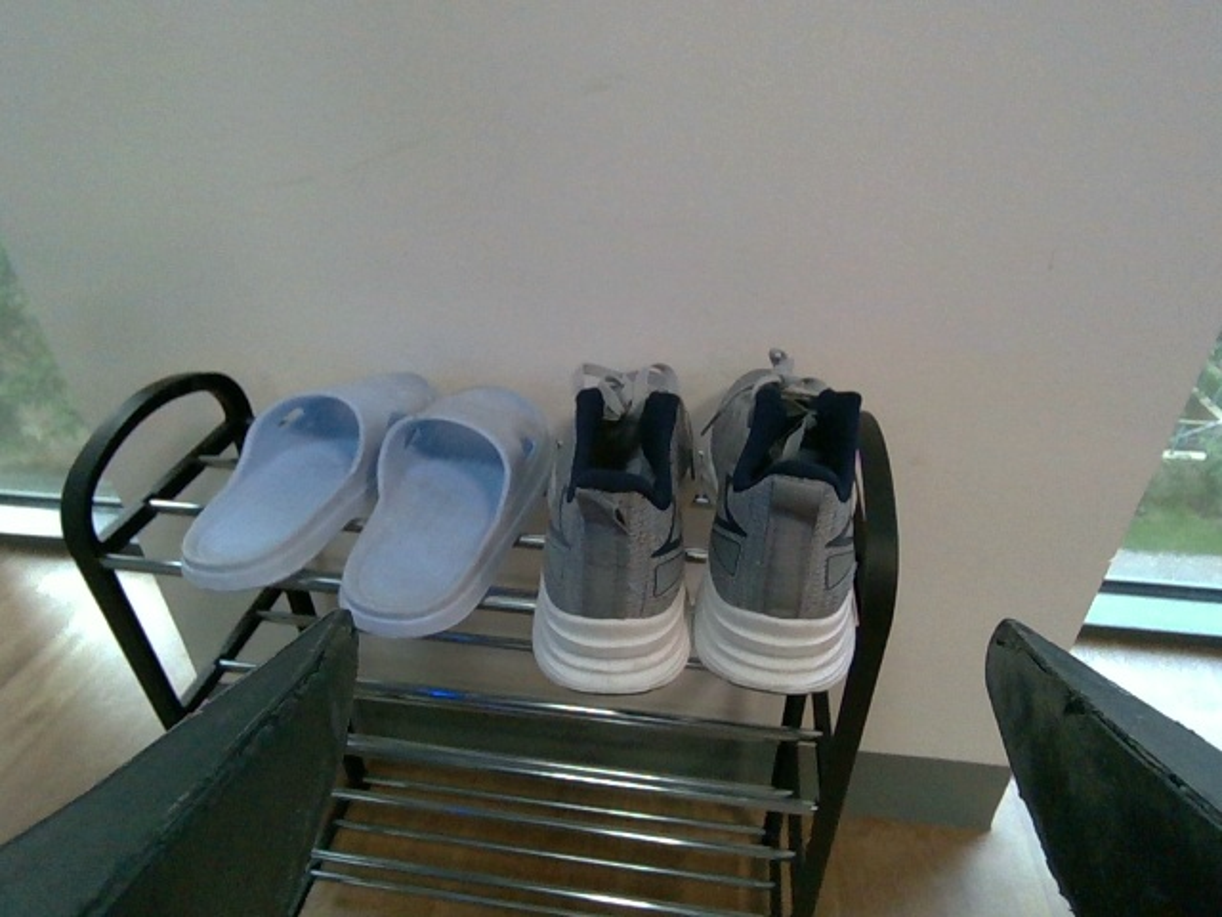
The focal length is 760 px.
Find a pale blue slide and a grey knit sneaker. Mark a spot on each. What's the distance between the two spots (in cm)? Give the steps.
Pale blue slide: at (464, 467), depth ≈ 49.1 cm
Grey knit sneaker: at (774, 629), depth ≈ 36.8 cm
Difference across the image ≈ 19.0 cm
Depth difference = 49.1 - 36.8 = 12.3 cm
Distance = √(difference across the image² + depth difference²) = √(19.0² + 12.3²) = 22.6 cm
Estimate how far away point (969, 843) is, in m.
0.848
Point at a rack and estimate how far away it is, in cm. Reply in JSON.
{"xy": [583, 820], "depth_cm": 84.0}
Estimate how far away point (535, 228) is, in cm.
53.2
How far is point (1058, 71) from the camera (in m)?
0.443
